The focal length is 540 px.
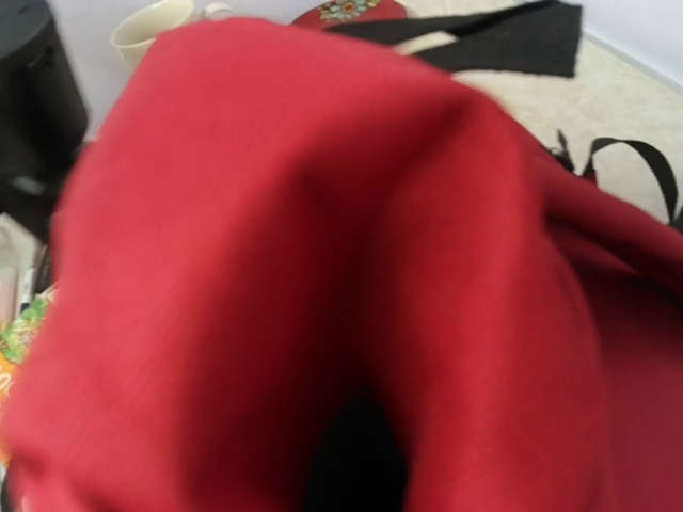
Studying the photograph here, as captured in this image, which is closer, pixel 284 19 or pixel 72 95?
pixel 72 95

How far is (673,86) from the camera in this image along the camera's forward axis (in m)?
0.496

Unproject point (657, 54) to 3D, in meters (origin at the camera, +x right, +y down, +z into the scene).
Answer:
(0.346, -0.217, 0.514)

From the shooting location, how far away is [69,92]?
203 mm

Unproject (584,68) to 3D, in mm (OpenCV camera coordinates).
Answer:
(264, -199, 531)

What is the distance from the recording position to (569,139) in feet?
1.555

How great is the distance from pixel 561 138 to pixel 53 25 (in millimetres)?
431

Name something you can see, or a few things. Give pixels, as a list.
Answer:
- black strap [513,37]
- cup [154,27]

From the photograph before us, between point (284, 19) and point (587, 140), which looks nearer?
point (587, 140)

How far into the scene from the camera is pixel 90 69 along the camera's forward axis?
0.635 m

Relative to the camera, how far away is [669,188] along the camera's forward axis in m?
0.414

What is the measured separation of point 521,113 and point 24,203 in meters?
0.442

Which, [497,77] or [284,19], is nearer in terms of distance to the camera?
[497,77]

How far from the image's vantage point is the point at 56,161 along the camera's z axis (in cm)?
21.5

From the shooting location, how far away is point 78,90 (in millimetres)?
212

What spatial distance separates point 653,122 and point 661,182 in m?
0.082

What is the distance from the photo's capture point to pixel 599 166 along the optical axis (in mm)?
447

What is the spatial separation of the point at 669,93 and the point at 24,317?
0.657 m
